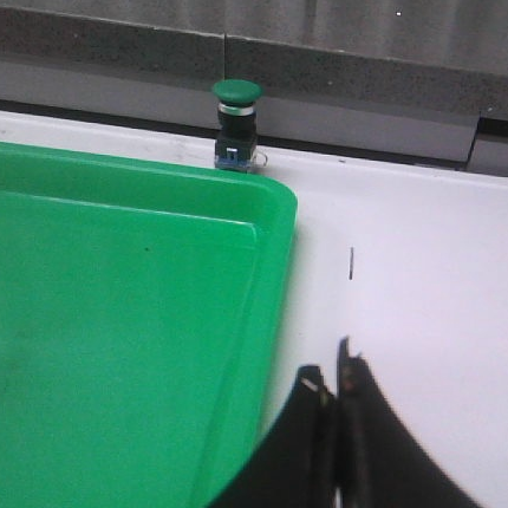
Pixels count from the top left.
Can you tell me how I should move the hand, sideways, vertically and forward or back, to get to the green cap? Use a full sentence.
The displacement from the fingertips to the green cap in the end-effector frame is 7.3 cm left, 2.7 cm up and 35.6 cm forward.
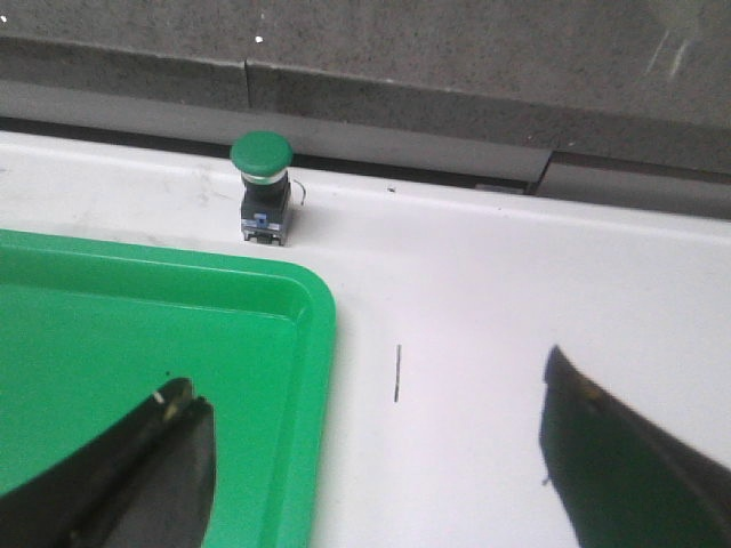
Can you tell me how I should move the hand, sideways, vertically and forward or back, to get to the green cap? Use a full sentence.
The displacement from the fingertips to the green cap in the end-effector frame is 6.8 cm left, 1.1 cm up and 25.2 cm forward.
